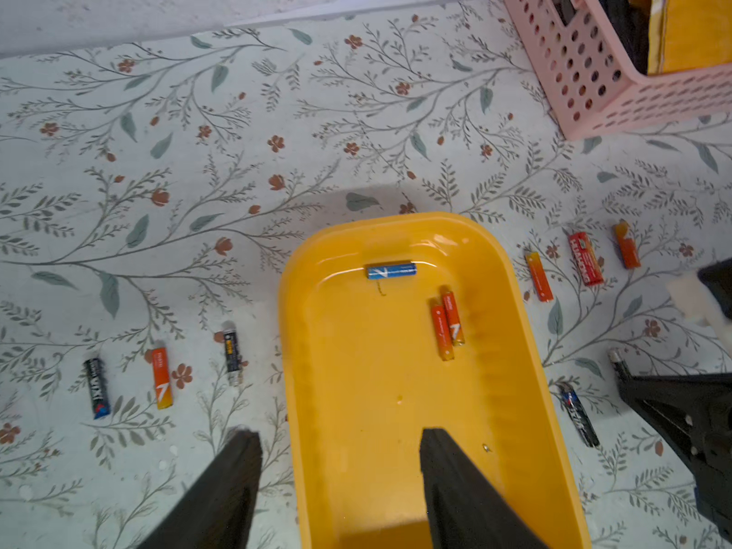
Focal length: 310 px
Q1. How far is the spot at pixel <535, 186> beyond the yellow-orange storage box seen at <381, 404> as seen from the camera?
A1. about 0.065 meters

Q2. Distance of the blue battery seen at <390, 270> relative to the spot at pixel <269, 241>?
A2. about 0.110 meters

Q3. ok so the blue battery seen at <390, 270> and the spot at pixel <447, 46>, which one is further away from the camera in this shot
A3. the spot at pixel <447, 46>

